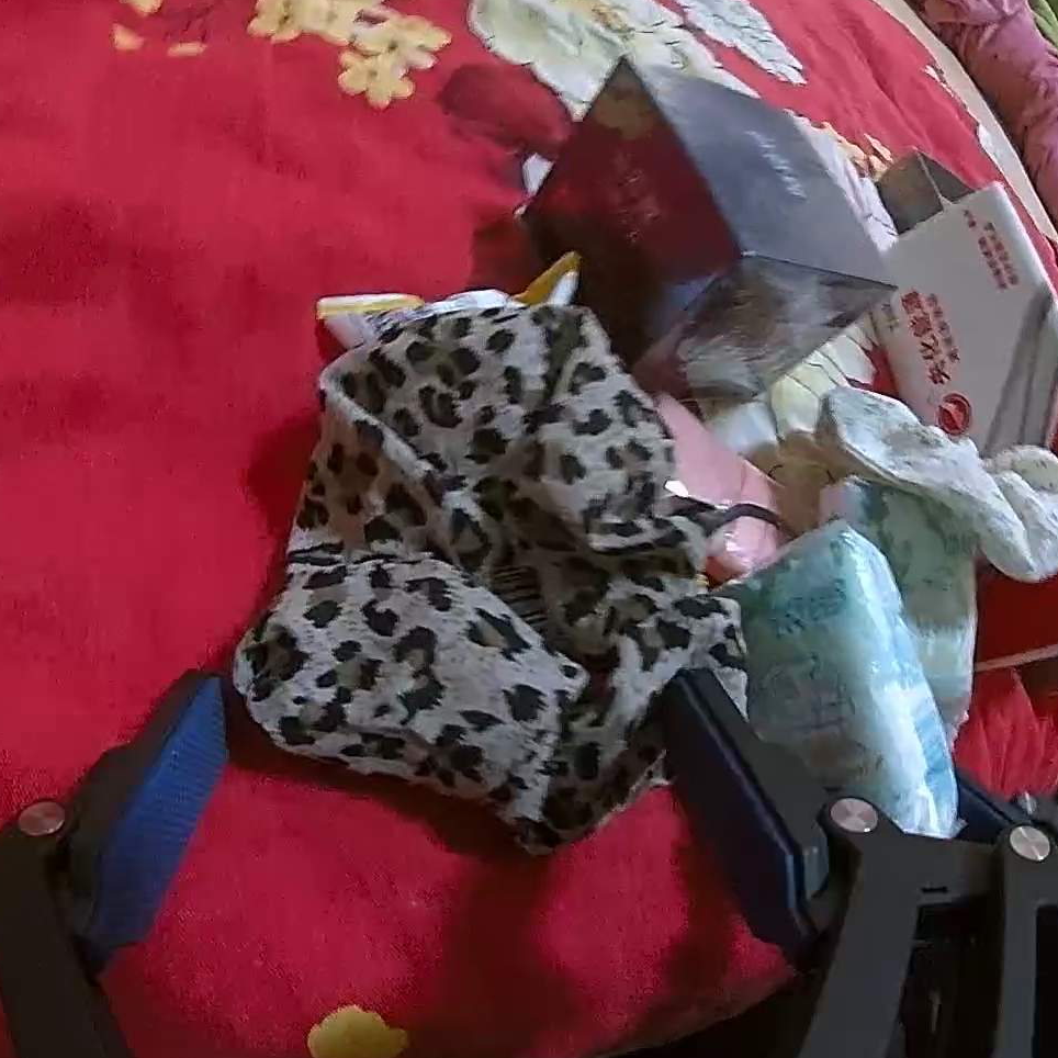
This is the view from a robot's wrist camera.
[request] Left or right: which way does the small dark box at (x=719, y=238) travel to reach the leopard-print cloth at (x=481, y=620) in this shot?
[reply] Left.
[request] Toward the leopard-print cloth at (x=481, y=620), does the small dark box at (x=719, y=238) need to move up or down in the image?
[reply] Down.
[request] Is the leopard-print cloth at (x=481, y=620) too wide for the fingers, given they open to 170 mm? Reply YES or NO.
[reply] NO.
